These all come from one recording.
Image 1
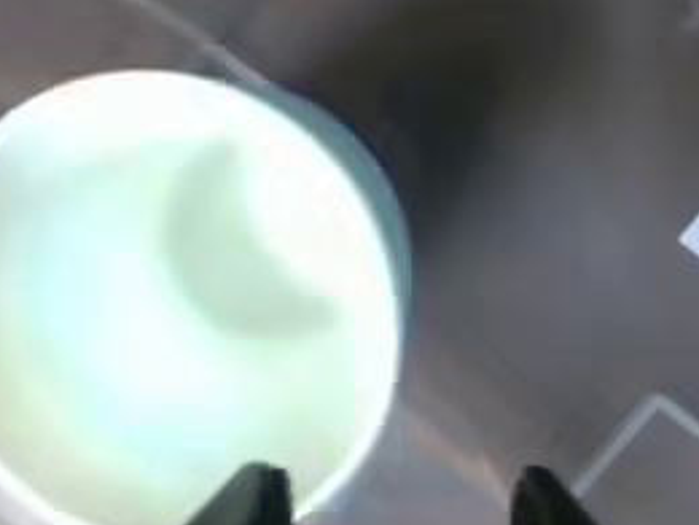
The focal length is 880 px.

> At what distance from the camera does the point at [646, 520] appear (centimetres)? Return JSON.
{"result_cm": 27.4}
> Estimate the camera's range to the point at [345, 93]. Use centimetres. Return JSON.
{"result_cm": 25.8}
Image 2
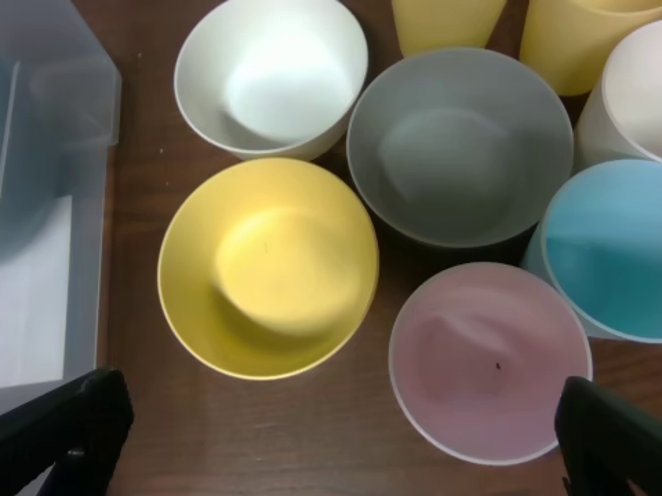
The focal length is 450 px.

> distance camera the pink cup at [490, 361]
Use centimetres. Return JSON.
{"result_cm": 24.6}
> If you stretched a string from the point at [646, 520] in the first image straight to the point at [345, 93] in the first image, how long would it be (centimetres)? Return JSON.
{"result_cm": 16.3}
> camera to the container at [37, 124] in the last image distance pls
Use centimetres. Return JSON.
{"result_cm": 23.8}
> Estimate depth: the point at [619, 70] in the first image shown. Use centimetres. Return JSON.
{"result_cm": 24.8}
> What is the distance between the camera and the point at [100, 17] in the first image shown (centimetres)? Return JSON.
{"result_cm": 26.1}
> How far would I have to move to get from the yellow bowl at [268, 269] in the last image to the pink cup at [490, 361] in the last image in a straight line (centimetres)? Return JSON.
{"result_cm": 14.0}
